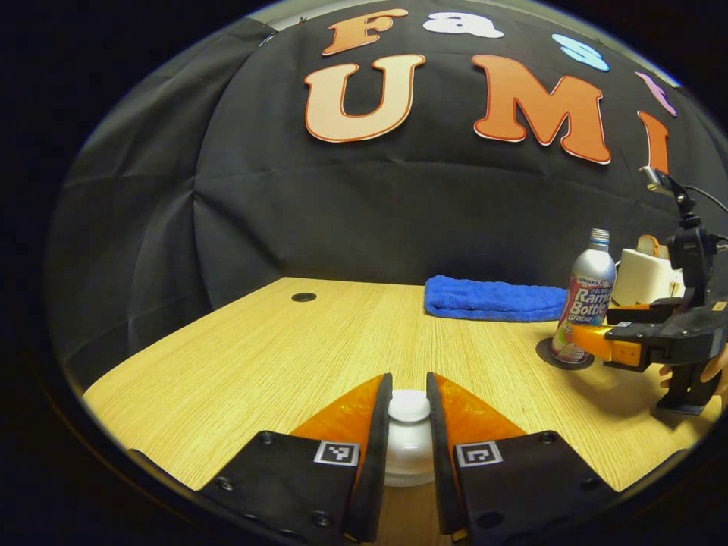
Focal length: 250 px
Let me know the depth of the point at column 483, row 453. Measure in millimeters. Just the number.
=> 52
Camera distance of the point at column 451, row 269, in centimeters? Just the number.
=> 55.7
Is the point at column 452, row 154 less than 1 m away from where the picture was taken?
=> Yes.
